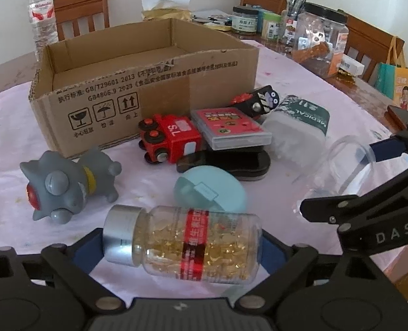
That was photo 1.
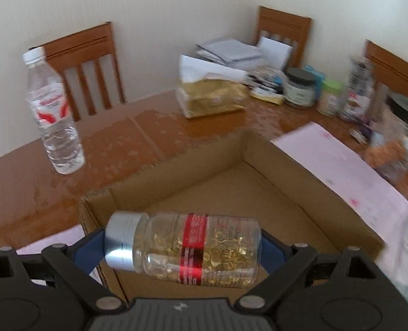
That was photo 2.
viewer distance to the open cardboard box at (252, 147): 0.351m
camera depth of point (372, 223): 0.297m
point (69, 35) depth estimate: 0.821m
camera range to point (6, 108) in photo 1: 0.284m
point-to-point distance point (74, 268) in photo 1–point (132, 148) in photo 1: 0.175m
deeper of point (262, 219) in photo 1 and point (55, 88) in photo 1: point (55, 88) in photo 1
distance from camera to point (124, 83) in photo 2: 1.144m
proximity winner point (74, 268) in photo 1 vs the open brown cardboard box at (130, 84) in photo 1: point (74, 268) in photo 1
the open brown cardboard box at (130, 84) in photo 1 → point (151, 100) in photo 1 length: 0.030m
